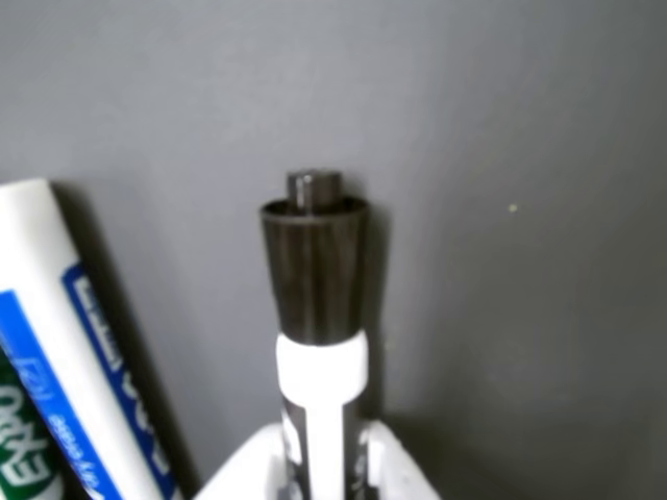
how far away is the black marker at (316, 301) from the point at (157, 246)
4.2 cm
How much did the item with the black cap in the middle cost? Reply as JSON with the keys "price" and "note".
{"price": null, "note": "The photo can't show what it cost."}
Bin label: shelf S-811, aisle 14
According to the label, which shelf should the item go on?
Shelf S-811
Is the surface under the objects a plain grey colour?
Yes, the surface is plain grey.
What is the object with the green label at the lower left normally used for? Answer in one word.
Writing
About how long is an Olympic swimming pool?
50 metres
Range to the blue marker at (83, 345)?
7.6 cm
How far is the point at (633, 357) from the blue marker at (83, 345)?
11.1 cm
